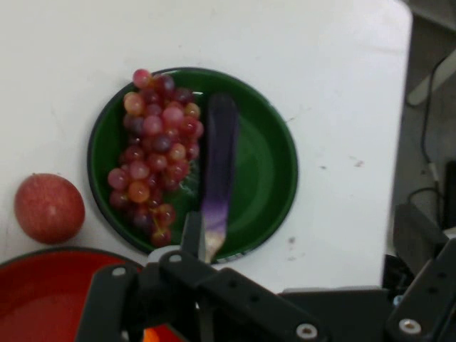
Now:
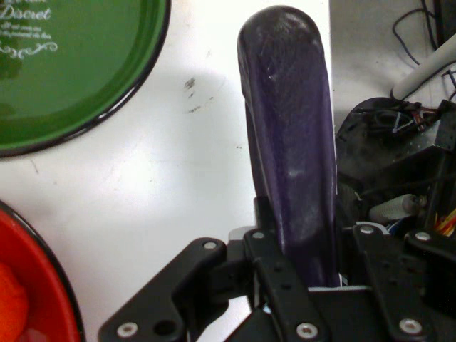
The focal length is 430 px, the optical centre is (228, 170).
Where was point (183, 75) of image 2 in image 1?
[288, 234]
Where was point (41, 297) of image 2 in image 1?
out of view
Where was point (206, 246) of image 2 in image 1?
out of view
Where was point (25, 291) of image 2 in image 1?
out of view
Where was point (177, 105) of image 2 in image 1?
[281, 253]
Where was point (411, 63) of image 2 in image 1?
hidden
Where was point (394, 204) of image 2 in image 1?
out of view
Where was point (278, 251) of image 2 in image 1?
out of view
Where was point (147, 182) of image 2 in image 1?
hidden
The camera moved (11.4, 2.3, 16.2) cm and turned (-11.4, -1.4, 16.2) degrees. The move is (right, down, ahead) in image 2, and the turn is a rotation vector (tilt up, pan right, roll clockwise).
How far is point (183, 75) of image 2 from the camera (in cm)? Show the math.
In image 1: (288, 234)
Lens distortion: small
Corrected for the turn = (288, 234) rotated by (11.4, 1.4, -16.2) degrees = (302, 128)
Disparity in x = 302 - 183 = 119 px
Pixels from centre = 302 - 228 = 74 px
Depth = (focal length · move right - pixels from centre · move ahead) / disparity = (430 · 11.4 - 74 · 16.2) / 119 = (4902 - 1198.8) / 119 = 3703.2 / 119 = 31.1 cm
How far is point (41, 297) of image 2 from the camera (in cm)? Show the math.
In image 1: out of view, so can't triangulate
Depth by eye ≈ 25.2 cm
